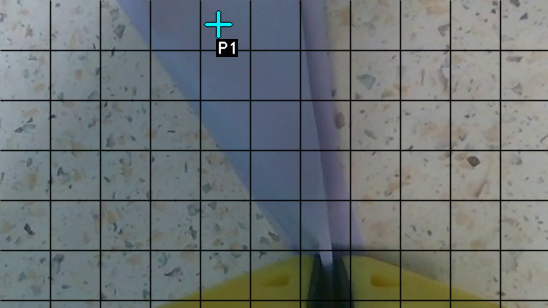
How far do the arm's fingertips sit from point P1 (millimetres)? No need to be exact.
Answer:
approximately 59 mm
